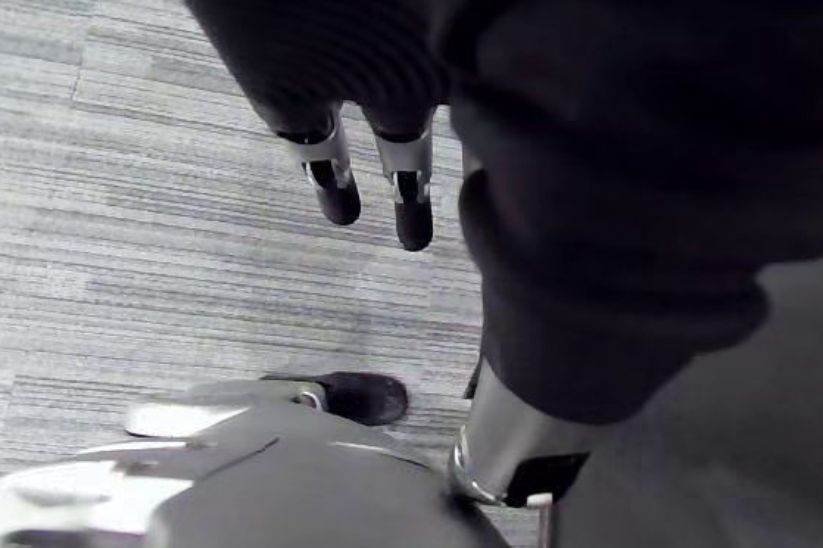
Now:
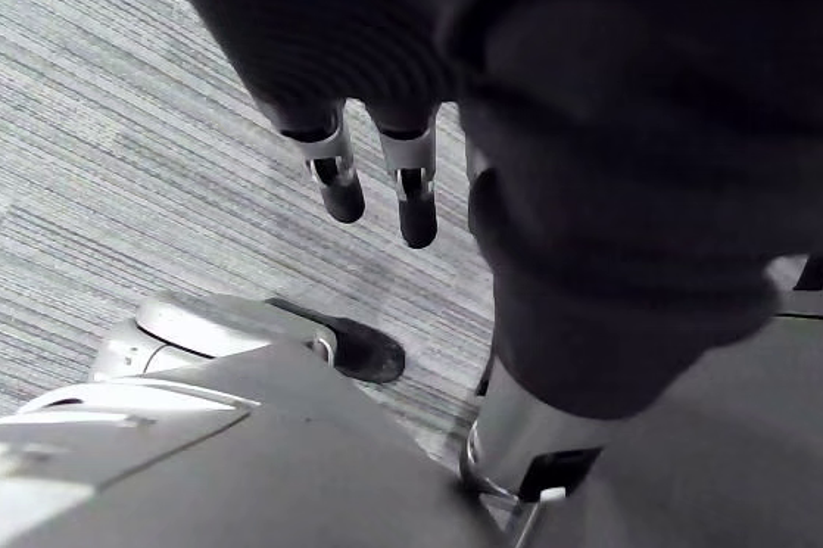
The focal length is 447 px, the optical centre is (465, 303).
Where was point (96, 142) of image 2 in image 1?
[68, 295]
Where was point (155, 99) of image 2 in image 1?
[106, 240]
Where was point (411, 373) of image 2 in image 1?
[417, 402]
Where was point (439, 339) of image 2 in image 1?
[434, 360]
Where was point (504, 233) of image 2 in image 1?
on the gripper
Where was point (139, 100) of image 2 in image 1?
[93, 246]
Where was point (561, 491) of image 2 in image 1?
on the gripper
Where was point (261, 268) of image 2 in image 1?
[243, 354]
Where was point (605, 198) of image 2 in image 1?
on the gripper
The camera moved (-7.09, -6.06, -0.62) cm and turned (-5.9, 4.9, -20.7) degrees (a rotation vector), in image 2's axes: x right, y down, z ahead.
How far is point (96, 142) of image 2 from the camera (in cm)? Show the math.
In image 1: (68, 295)
Lens distortion: small
Without the rotation = (68, 295) rotated by (5.9, -4.9, 20.7) degrees = (24, 84)
Shift in x = 24 - 96 = -72 px
Pixels from centre = 24 - 465 = -441 px
Depth = (focal length * move right - pixels from centre * move ahead) / shift = (447 * (-7.09) - (-441) * (-0.62)) / (-72) = (-3169.23 - 273.42) / (-72) = -3442.65 / (-72) = 47.8 cm
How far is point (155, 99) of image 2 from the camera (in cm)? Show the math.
In image 1: (106, 240)
Lens distortion: small
Without the rotation = (106, 240) rotated by (5.9, -4.9, 20.7) degrees = (85, 41)
Shift in x = 85 - 155 = -70 px
Pixels from centre = 85 - 465 = -380 px
Depth = (focal length * move right - pixels from centre * move ahead) / shift = (447 * (-7.09) - (-380) * (-0.62)) / (-70) = (-3169.23 - 235.6) / (-70) = -3404.83 / (-70) = 48.6 cm
